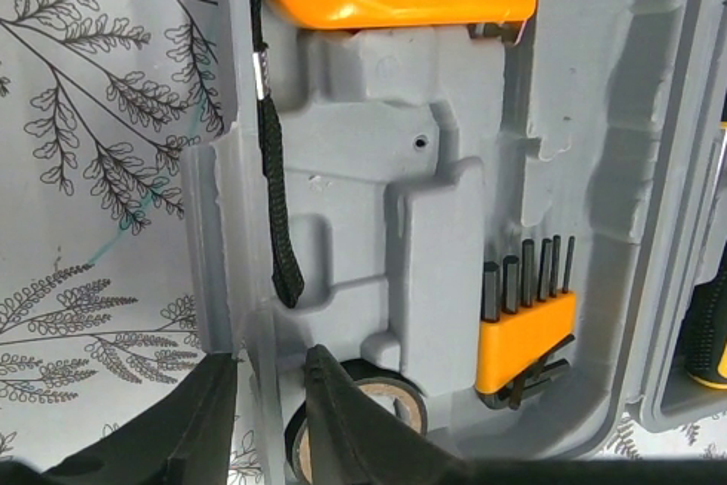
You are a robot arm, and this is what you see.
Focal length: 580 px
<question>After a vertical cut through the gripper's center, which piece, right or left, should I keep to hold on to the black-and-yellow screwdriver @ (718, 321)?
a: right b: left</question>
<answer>a</answer>
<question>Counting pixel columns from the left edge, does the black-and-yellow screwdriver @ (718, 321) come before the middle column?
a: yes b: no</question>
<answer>b</answer>
